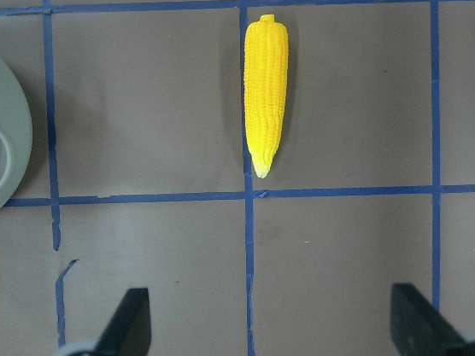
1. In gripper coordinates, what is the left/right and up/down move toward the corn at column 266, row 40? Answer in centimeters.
1.6 right / 15.2 up
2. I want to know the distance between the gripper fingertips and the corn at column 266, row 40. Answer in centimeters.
33.7
